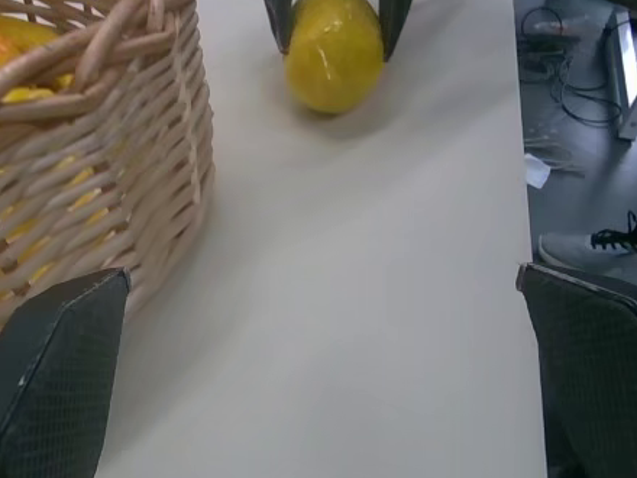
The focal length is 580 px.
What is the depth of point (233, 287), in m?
0.213
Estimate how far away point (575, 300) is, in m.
0.085
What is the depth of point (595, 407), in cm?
8.0
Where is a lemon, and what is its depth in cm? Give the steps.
Position in the image: (333, 61)
Endpoints: (290, 49), (382, 49)
Size in the image = 382 - 290 = 92 px
Real size ≈ 4.6 cm
Distance from the camera = focal length × real size / size in the image = 580 × 4.6 / 92 = 29.0 cm
